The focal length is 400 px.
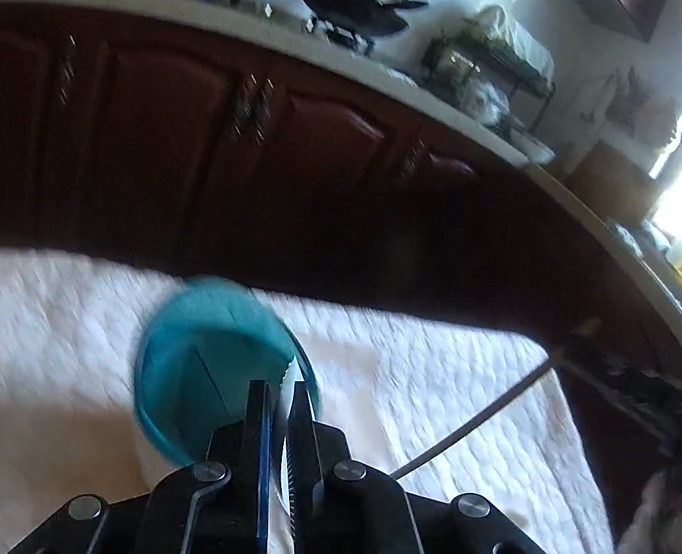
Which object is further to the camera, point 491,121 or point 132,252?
point 491,121

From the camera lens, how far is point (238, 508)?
70mm

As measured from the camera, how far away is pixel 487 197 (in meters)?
1.23

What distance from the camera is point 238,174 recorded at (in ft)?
3.06

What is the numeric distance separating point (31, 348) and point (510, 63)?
170.6 cm

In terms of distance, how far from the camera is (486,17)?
1.28 metres

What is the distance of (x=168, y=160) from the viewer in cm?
84.4

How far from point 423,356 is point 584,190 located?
58.17 inches

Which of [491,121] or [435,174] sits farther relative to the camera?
[491,121]

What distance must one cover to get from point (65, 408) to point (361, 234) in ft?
3.27

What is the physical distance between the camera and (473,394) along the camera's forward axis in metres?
0.51

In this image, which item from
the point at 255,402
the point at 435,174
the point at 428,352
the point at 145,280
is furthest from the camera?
the point at 435,174

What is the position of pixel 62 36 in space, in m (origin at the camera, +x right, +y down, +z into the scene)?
(-0.532, -0.509, 0.562)

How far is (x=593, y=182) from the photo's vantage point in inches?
57.25

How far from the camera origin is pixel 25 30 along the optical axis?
514 millimetres

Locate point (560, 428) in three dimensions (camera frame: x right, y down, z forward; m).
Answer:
(0.364, 0.231, 0.546)

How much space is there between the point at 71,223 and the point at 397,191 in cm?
88.1

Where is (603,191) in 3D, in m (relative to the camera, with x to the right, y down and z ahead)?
(1.123, -0.369, 1.413)

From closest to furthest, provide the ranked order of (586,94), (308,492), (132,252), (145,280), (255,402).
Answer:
(308,492) → (255,402) → (145,280) → (132,252) → (586,94)

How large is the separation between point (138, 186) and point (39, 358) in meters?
0.70

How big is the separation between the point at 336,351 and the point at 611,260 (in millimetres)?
831

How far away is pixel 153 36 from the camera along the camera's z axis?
0.65 m

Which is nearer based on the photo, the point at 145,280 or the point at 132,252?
the point at 145,280
